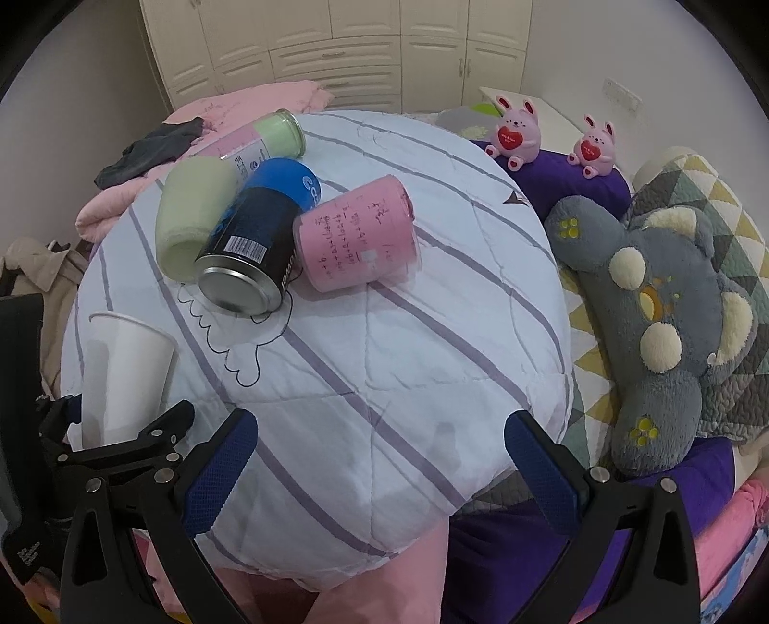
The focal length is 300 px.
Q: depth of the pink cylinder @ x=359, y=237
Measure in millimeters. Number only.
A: 159
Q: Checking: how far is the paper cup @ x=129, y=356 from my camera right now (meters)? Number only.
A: 0.131
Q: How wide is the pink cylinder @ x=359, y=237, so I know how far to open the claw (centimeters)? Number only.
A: 6.8
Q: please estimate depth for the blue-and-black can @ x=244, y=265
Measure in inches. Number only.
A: 6.0
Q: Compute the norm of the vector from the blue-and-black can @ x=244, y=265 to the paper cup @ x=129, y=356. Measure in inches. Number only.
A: 3.7
